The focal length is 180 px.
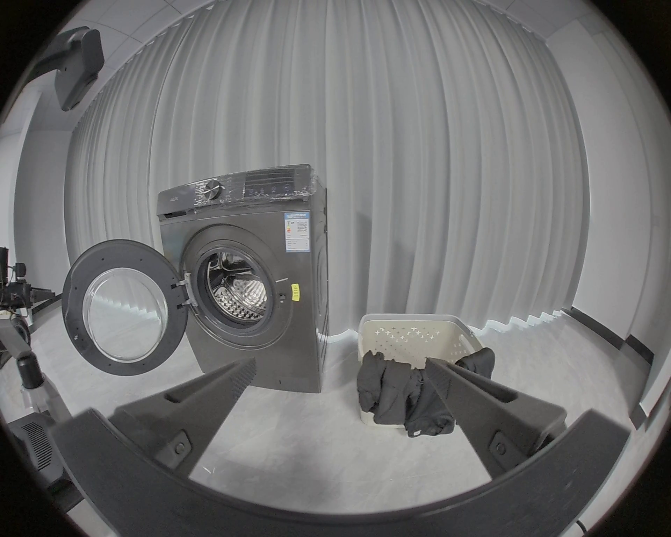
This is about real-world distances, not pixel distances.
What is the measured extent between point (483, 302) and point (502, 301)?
188 millimetres

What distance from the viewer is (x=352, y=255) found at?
3.225 ft

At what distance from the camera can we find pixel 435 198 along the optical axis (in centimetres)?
84.3

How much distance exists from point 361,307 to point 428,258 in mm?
462

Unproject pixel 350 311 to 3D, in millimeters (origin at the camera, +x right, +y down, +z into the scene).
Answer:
(86, 258, 1076)

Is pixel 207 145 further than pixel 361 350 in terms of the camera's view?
Yes

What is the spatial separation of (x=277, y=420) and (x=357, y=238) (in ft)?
2.96

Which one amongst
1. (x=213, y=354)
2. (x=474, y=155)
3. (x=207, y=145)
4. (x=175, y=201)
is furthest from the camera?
(x=207, y=145)

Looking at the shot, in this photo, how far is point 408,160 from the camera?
2.563 feet

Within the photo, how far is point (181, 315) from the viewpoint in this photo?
533mm

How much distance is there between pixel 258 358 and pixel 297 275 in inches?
15.19

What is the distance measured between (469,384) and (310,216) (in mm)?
480

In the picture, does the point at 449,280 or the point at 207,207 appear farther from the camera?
the point at 449,280

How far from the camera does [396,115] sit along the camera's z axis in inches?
28.97

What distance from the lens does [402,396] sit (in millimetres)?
381

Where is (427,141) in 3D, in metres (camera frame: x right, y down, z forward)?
(0.452, -0.628, 0.730)

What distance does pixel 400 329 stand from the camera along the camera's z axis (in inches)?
25.88

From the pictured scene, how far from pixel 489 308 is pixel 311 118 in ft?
5.05

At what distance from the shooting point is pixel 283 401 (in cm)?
63.4

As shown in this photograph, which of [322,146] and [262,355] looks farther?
[322,146]

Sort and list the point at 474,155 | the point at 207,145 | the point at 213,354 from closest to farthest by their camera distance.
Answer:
1. the point at 213,354
2. the point at 474,155
3. the point at 207,145

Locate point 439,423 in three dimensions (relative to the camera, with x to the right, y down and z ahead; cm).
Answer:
(30.4, 45.6, 38.6)

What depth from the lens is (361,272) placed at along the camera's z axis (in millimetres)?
970
